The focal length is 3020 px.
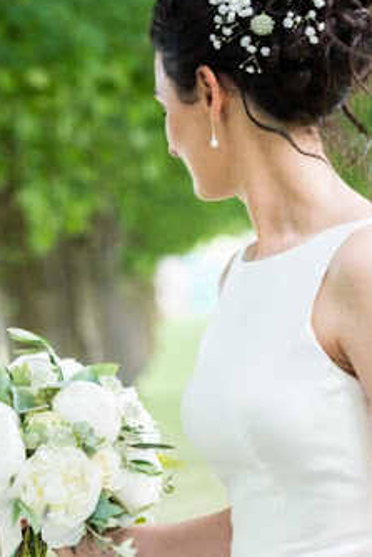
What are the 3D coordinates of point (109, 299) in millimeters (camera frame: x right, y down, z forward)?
(-1393, 379, 54925)

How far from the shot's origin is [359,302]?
14.8ft

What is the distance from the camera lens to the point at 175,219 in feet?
222

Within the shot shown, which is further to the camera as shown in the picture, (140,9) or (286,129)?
(140,9)

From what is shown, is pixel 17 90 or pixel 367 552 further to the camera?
pixel 17 90

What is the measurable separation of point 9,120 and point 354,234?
18639 millimetres

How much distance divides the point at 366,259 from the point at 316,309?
0.20m

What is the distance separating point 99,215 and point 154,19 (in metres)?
46.8

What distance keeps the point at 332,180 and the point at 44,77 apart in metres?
14.3

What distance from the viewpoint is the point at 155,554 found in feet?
18.0

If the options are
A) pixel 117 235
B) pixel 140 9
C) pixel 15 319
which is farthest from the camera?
pixel 117 235

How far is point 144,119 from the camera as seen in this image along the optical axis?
25.1m

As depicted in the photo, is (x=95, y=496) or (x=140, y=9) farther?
(x=140, y=9)

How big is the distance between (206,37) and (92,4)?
13.9m

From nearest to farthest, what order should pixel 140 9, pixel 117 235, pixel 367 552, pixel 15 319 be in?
1. pixel 367 552
2. pixel 140 9
3. pixel 15 319
4. pixel 117 235

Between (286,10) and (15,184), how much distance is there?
26901 millimetres

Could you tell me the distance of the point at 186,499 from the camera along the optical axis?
32.7 m

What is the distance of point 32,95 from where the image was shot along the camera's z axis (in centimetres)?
2009

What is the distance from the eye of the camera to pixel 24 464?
203 inches

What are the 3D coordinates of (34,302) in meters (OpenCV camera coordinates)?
(-1.85, 0.29, 36.84)

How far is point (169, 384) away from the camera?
72596mm

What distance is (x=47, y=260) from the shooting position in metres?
37.7

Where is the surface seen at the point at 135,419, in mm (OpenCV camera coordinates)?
(-91, 255, 5474)
